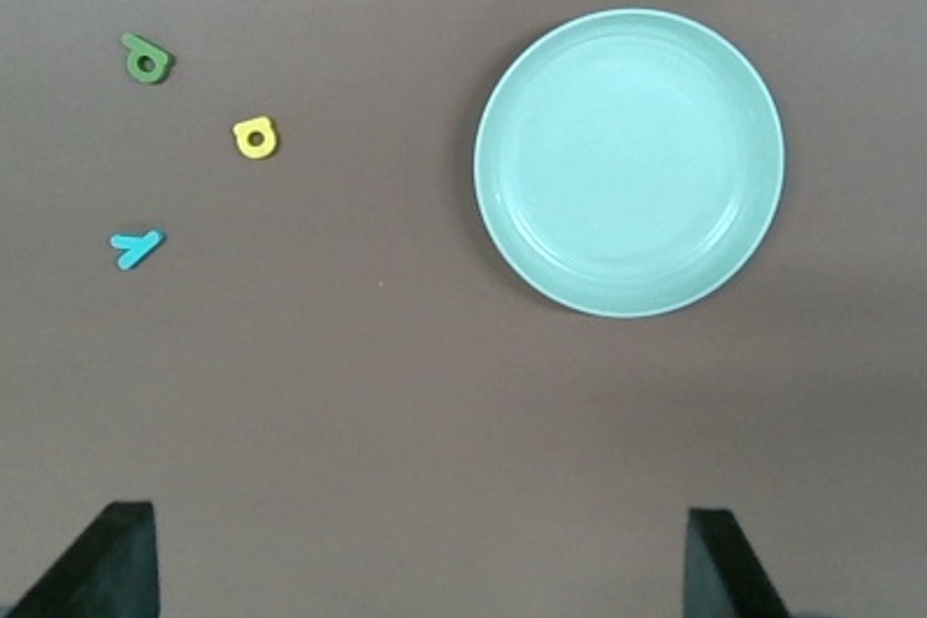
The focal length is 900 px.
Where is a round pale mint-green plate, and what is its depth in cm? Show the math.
Pixel: (630, 133)
Edge pixels: (629, 10), (629, 317)
Apparent size = 317 − 10 = 307 px
Real size ≈ 19.7 cm
Distance = focal length × real size / apparent size = 900 × 19.7 / 307 = 57.8 cm
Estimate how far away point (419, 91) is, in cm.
58.8
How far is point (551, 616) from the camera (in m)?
0.648
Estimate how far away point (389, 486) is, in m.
0.631
